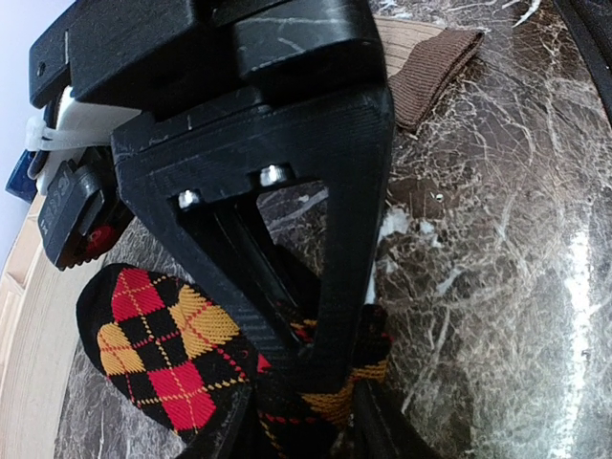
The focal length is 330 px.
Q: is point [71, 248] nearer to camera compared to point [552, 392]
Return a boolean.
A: false
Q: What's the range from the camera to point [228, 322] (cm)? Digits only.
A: 12.9
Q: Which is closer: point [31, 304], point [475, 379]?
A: point [475, 379]
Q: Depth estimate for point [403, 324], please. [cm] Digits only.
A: 10.1
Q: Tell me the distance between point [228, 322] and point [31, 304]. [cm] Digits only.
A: 17.0
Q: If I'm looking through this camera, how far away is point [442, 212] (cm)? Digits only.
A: 11.0
